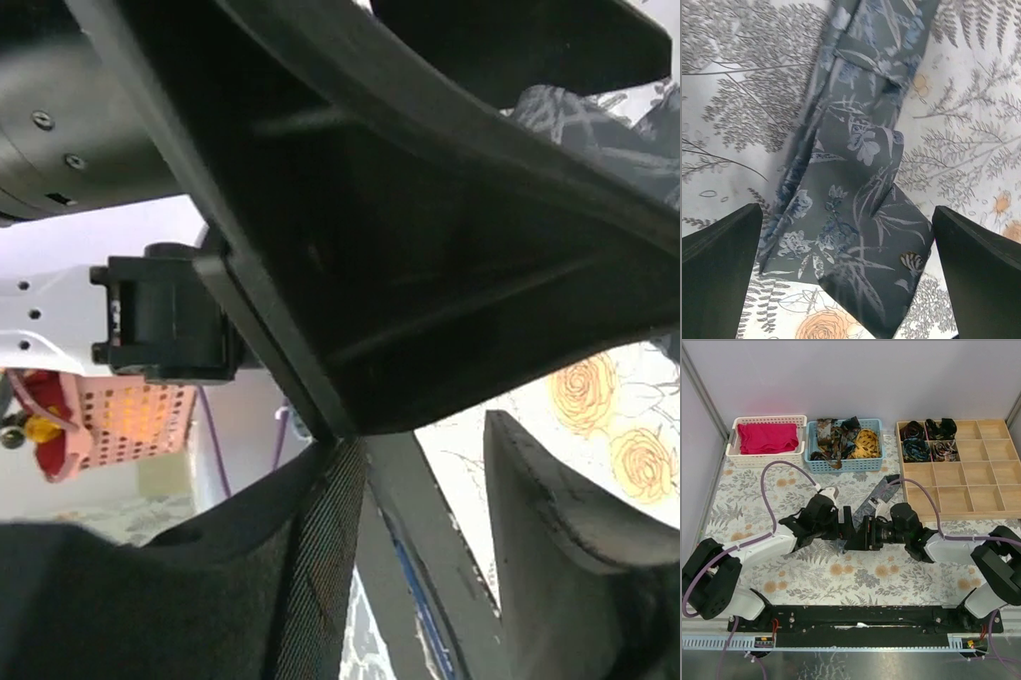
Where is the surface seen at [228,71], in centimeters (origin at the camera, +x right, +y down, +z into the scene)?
(-1.3, -3.2, 7.6)

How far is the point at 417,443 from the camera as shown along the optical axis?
0.348 m

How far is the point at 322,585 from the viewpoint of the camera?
8.7 cm

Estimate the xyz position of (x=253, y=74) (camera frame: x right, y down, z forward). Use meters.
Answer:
(-0.010, -0.032, 0.076)

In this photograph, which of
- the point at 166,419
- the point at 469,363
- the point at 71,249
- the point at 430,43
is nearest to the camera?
the point at 469,363

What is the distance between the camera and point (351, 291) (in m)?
0.104

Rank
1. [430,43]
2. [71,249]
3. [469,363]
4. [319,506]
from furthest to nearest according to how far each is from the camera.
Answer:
[71,249] > [430,43] > [469,363] > [319,506]

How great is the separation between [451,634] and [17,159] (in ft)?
0.951

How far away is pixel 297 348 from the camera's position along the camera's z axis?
9.7 cm

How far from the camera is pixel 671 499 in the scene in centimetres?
19.5

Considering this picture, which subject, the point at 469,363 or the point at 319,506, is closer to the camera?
the point at 319,506

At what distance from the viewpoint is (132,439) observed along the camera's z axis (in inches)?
34.59

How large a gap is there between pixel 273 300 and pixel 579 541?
0.171 ft

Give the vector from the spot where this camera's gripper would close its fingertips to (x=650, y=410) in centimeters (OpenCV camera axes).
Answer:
(8.9, 0.5, 5.5)

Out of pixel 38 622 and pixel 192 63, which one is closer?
pixel 38 622

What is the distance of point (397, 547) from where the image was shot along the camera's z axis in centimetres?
36.5

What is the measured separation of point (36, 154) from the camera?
12.9 cm

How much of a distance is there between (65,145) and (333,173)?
0.209ft

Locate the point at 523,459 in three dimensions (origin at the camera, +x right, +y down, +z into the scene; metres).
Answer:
(0.032, 0.021, 0.102)

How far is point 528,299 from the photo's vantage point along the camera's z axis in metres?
0.105

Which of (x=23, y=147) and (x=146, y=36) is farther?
(x=23, y=147)

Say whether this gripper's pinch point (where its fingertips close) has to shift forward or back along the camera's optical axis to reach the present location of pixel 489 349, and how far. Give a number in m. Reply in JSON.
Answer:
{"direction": "back", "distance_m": 0.034}

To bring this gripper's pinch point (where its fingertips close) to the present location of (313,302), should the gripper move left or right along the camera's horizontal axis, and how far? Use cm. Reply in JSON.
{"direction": "left", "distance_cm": 2.5}

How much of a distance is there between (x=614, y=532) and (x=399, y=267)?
0.053 m

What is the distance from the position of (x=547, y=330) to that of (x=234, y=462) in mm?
627

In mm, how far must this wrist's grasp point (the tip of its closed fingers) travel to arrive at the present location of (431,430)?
193
